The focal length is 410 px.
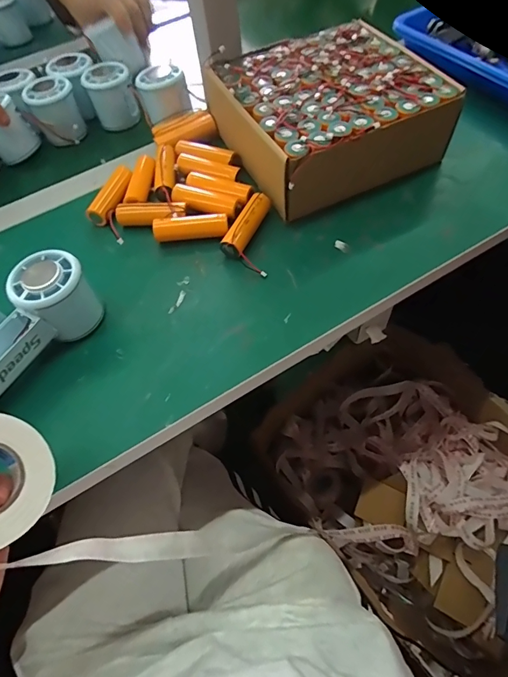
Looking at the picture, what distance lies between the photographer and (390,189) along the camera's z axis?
43.1 cm

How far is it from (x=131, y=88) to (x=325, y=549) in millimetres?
582

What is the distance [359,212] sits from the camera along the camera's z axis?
0.417 metres

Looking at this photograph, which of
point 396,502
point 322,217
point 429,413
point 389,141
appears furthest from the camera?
point 429,413

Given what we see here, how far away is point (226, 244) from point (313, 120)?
13.8 cm

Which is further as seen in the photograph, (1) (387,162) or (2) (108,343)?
(1) (387,162)

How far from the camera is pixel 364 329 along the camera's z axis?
0.429 meters

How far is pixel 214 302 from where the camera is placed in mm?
373

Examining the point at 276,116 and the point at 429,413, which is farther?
the point at 429,413

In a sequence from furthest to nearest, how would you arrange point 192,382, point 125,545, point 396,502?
point 396,502, point 192,382, point 125,545

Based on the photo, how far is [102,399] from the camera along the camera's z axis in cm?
33.2

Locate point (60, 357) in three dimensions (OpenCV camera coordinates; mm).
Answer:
(-167, 16, 356)

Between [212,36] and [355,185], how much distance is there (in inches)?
8.16

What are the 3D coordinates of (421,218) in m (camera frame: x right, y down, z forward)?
(0.166, -0.118, 0.409)

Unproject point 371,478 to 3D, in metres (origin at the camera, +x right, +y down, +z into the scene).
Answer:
(0.218, 0.259, 0.769)

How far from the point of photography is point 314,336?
34.4cm

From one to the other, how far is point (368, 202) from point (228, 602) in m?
0.415

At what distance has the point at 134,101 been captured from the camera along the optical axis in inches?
20.46

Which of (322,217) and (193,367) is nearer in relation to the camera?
(193,367)

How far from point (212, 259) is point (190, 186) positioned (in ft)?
0.296

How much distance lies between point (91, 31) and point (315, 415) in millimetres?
699

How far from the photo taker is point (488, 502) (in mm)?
663

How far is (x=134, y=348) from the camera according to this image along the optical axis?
0.355 metres
